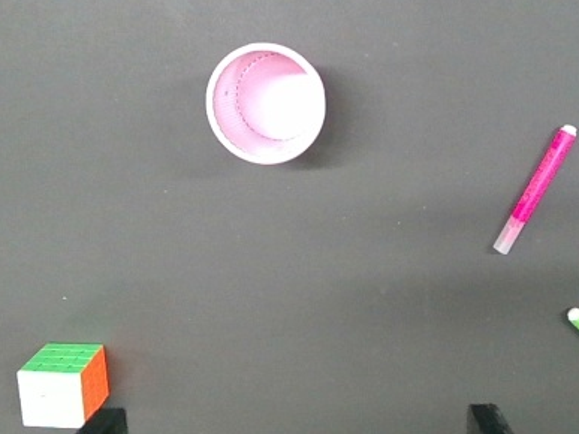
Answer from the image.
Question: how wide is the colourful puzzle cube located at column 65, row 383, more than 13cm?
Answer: Nope.

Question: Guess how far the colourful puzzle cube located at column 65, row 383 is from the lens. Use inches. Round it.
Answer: Looks like 22in.

